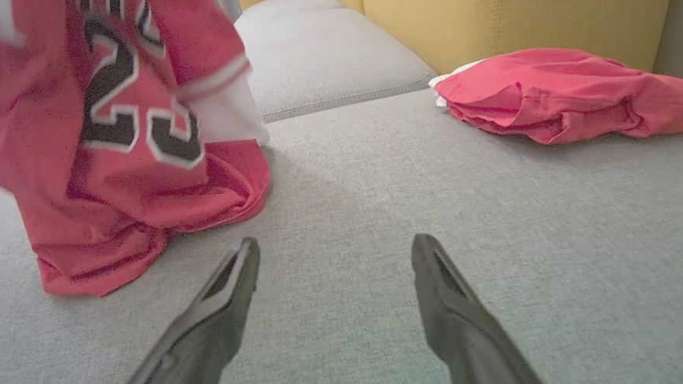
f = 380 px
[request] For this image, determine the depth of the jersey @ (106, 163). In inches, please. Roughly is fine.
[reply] 8 in
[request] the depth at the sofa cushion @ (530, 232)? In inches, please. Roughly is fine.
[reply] 9 in
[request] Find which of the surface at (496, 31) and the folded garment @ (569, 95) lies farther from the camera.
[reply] the surface at (496, 31)
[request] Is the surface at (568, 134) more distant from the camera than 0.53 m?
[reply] no
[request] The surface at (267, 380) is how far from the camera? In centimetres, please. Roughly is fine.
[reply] 17 cm
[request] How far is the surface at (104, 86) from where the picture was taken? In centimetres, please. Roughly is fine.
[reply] 21 cm
